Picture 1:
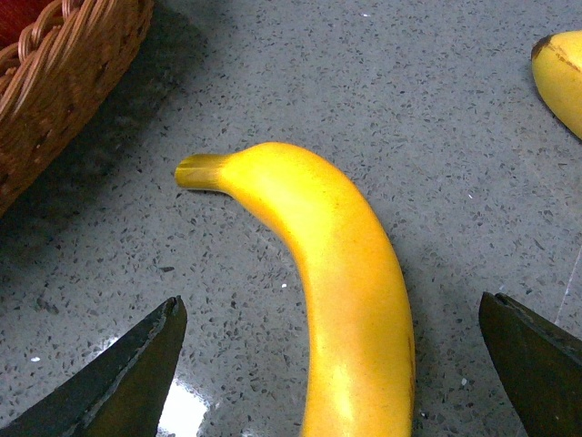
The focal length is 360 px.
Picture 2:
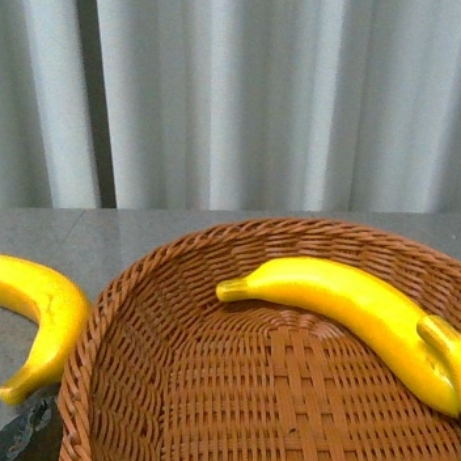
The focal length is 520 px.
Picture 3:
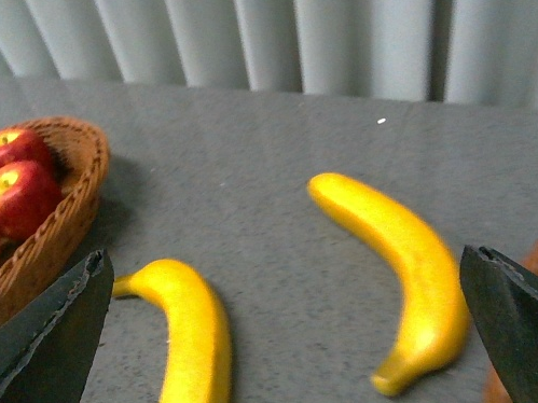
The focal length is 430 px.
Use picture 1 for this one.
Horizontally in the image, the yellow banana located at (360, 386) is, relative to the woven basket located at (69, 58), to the right.
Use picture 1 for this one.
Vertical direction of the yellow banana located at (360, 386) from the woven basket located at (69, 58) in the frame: down
